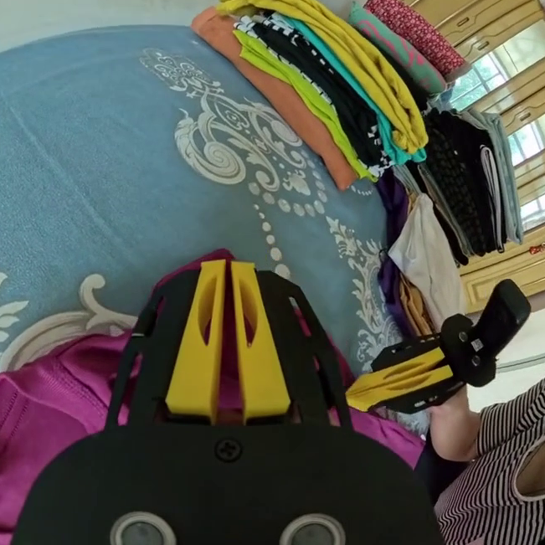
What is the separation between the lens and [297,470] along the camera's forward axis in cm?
4.4

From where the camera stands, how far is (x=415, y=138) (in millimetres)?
284

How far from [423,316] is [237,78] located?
57.4 centimetres

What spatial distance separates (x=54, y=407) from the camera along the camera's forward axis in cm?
8.9

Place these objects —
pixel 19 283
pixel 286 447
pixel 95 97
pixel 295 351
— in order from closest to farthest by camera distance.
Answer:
pixel 286 447, pixel 295 351, pixel 19 283, pixel 95 97

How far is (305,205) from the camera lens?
0.330 metres

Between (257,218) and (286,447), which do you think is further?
(257,218)

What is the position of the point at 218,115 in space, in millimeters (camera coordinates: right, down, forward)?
(-67, -221, 283)

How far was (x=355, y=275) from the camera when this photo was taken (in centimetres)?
35.5

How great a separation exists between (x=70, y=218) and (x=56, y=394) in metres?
0.136

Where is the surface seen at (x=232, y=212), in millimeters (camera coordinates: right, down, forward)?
(-42, -65, 246)

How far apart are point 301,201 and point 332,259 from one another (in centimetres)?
9.3

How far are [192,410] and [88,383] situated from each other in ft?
0.316

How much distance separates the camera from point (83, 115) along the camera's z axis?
15.9 centimetres

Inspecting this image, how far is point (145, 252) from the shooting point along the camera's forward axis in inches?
6.95

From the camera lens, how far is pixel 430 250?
1.617ft

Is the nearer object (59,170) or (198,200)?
(59,170)

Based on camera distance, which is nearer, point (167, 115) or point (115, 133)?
point (115, 133)

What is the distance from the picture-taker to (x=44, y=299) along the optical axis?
0.116 m

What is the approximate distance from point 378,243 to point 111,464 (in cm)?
49.4

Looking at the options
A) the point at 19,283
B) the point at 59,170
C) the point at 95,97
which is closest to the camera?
the point at 19,283

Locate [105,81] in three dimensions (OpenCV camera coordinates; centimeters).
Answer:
(-19.3, -24.2, 18.3)

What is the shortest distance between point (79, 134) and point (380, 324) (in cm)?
47.4
